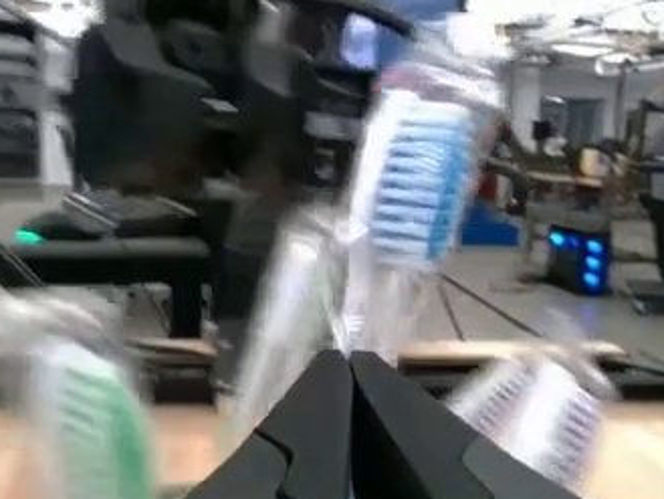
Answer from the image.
(1) The wrapped blue-bristled toothbrush @ (x=416, y=172) and pixel (x=640, y=235): which is further from the camera?
Solution: pixel (x=640, y=235)
(2) Pixel (x=630, y=194) and pixel (x=208, y=455): which is further from the camera?
Solution: pixel (x=630, y=194)
(3) Pixel (x=174, y=215) and pixel (x=592, y=110): which is further from the camera?
Solution: pixel (x=592, y=110)
(4) Pixel (x=600, y=491) and pixel (x=138, y=27): which is further from the camera?
Solution: pixel (x=600, y=491)
(5) How far do you reckon pixel (x=174, y=215) is from the wrapped blue-bristled toothbrush @ (x=416, y=172) in centimeters?
Solution: 93.5
